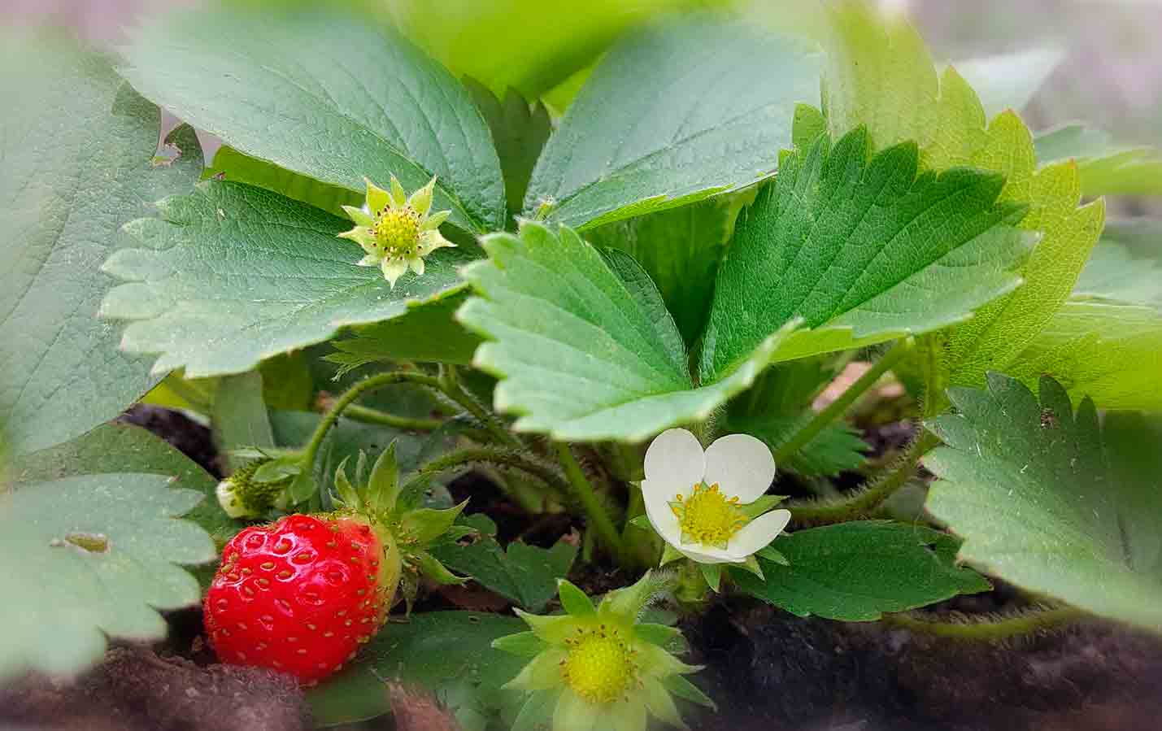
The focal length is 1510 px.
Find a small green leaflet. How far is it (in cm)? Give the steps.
Location: (251, 279)
Opposite edges: (105, 300), (471, 258)
Size in the image = √((471 − 105)² + (300 − 258)²) = 368 px
True size ≈ 5.4 cm
Distance = focal length × true size / size in the image = 1510 × 5.4 / 368 = 22.2 cm
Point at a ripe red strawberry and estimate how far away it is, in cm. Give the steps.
Location: (300, 594)
Opposite edges: (209, 633), (398, 552)
Size in the image = √((398 − 209)² + (633 − 552)²) = 206 px
True size ≈ 3.1 cm
Distance = focal length × true size / size in the image = 1510 × 3.1 / 206 = 22.7 cm
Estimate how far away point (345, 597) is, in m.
0.226
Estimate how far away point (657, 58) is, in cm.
27.3
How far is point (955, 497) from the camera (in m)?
0.202
